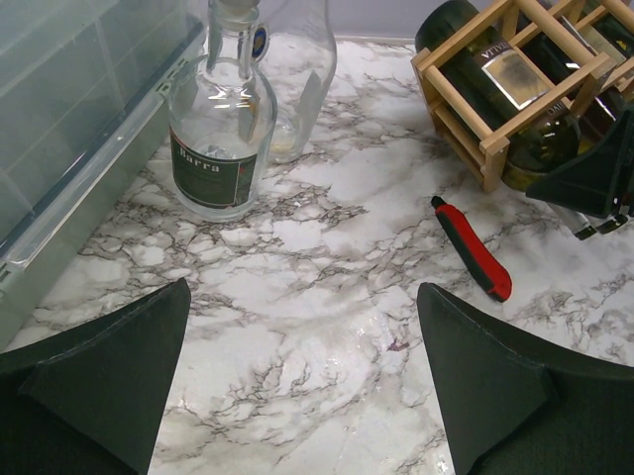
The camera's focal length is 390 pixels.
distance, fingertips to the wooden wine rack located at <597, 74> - 352 mm
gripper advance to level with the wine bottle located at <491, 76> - 300 mm
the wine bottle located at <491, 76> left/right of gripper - Right
